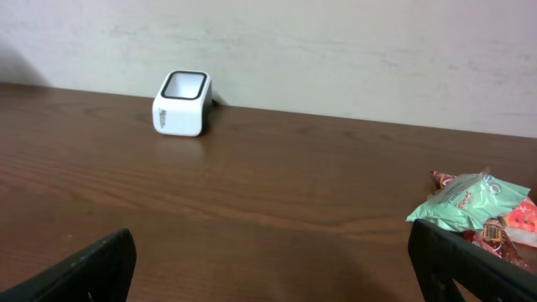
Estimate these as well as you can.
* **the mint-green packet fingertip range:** 337 mm
